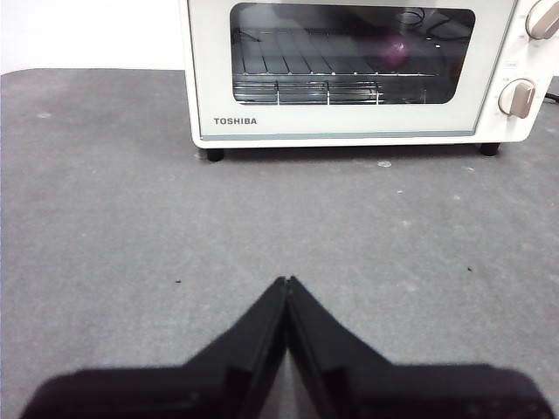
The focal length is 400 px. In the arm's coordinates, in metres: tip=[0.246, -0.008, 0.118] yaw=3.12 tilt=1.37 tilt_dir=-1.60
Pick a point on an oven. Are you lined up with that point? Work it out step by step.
Oven: pixel (349, 71)
Going straight down, the gripper lands: below the picture
Gap right in the picture: about 0.059 m
Gap up in the picture: about 0.303 m
Picture right, in the arm's axes = (cos(yaw), sin(yaw)) = (cos(3.12), sin(3.12)) = (-1.000, 0.022)
Picture up, in the arm's axes = (-sin(yaw), cos(yaw)) = (-0.022, -1.000)
Move = gap right * picture right + gap up * picture up = 0.059 * (-1.000, 0.022) + 0.303 * (-0.022, -1.000) = (-0.066, -0.302) m
Goal = tip + move = (0.246, -0.008) + (-0.066, -0.302) = (0.180, -0.310) m
Distance to move = sqrt((-0.066)^2 + (-0.302)^2) = 0.309 m
Lined up (within 0.02 m)? 0.309 >= 0.02, so no
